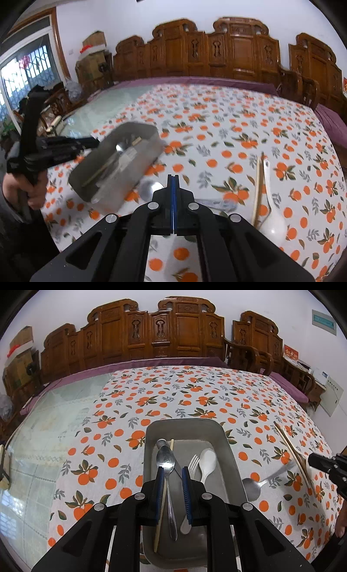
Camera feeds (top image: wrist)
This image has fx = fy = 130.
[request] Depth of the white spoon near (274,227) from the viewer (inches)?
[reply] 5.2
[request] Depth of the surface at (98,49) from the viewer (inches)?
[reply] 53.6
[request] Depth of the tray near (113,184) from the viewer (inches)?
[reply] 7.5
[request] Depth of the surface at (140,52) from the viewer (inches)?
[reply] 52.6
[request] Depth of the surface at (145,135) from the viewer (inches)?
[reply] 12.7
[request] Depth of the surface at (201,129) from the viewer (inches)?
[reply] 13.4
